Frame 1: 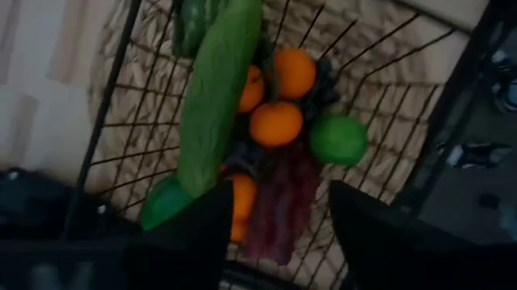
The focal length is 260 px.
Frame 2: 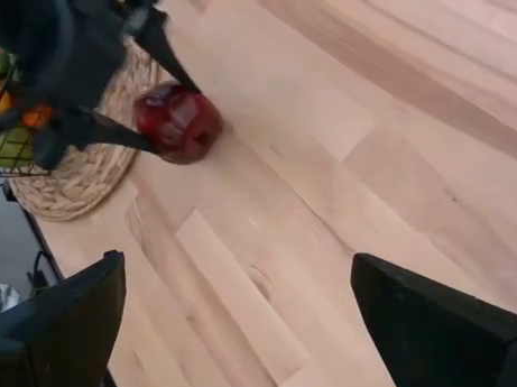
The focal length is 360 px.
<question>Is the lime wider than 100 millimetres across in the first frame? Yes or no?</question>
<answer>no</answer>
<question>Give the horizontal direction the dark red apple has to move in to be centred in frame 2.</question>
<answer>right</answer>
